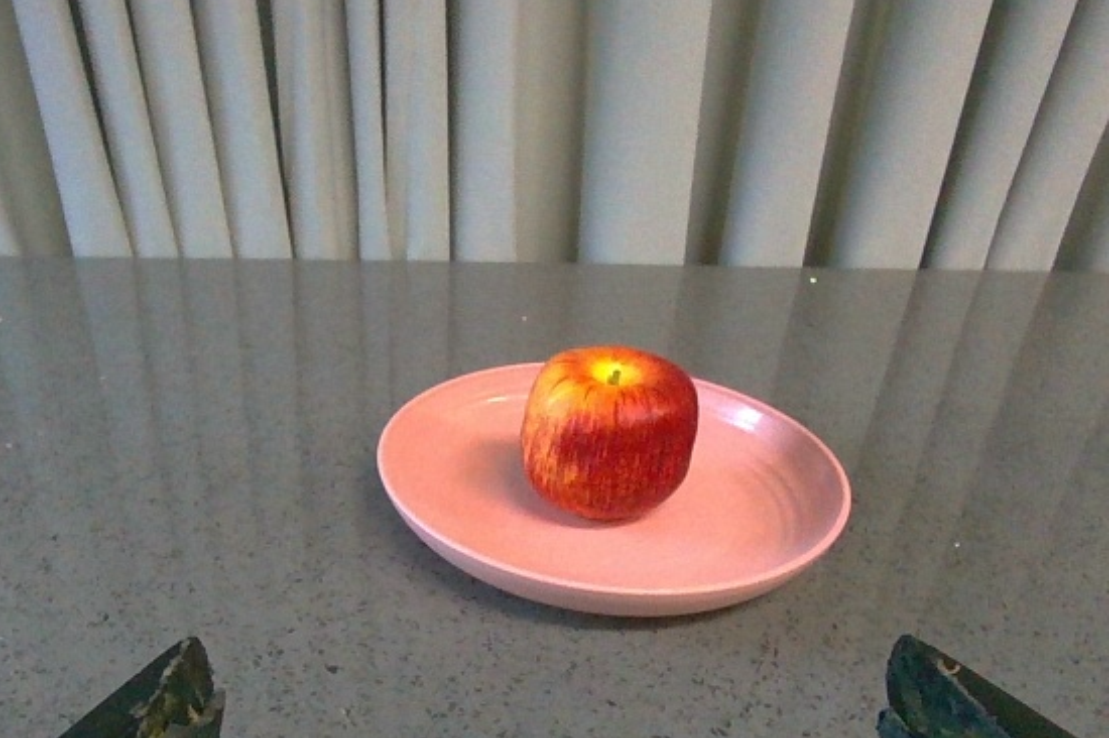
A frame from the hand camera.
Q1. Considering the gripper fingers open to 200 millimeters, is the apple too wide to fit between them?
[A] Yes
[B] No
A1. [B] No

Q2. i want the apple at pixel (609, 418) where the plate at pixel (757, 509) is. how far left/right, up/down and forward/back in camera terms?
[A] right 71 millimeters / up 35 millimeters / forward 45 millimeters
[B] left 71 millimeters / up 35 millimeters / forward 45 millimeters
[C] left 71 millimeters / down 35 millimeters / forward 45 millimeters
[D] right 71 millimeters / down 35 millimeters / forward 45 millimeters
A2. [D] right 71 millimeters / down 35 millimeters / forward 45 millimeters

